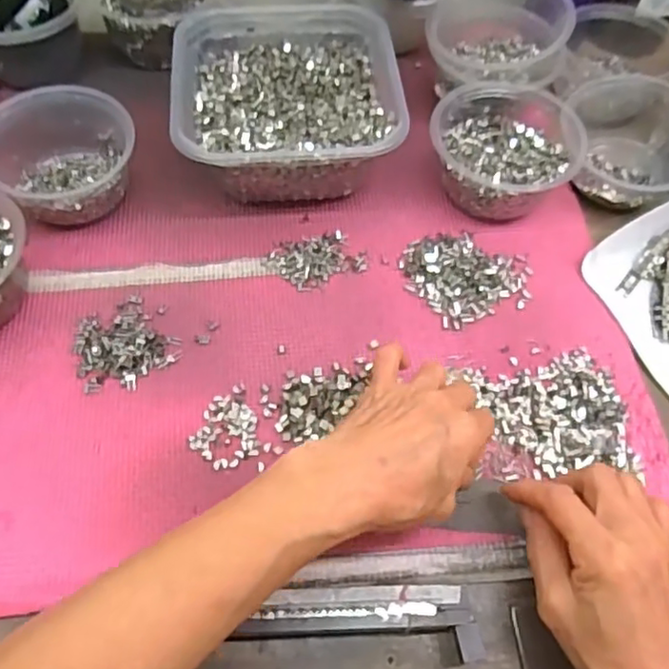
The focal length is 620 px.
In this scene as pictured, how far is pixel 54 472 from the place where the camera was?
15.59 inches

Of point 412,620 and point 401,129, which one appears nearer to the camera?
point 412,620

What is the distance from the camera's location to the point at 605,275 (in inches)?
18.79

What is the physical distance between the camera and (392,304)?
46.2 centimetres

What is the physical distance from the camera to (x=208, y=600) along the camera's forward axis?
0.876ft

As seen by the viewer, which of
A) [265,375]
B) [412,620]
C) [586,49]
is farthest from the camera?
[586,49]

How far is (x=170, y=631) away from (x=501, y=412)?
25.1cm

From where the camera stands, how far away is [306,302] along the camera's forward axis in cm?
46.3

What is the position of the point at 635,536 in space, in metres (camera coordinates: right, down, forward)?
(0.152, 0.102, 0.313)

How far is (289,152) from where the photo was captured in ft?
1.47

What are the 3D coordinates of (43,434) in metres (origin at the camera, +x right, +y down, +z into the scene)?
(-0.189, 0.065, 0.407)

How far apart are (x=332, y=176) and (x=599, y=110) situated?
28.2cm

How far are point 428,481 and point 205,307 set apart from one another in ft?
0.73

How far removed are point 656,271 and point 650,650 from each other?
11.18 inches

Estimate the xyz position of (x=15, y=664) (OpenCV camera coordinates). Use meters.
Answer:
(-0.124, 0.129, 0.244)

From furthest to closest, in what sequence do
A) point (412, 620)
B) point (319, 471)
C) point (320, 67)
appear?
point (320, 67) > point (412, 620) > point (319, 471)

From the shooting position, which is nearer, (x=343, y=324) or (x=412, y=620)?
(x=412, y=620)

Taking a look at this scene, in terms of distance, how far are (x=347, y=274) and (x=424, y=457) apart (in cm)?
19.5

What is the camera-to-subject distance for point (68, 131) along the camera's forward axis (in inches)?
19.79

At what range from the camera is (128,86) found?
59.9cm

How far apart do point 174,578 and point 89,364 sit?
0.676 feet

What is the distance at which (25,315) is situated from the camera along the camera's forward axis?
0.45 meters

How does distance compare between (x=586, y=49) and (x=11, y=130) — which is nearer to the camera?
(x=11, y=130)
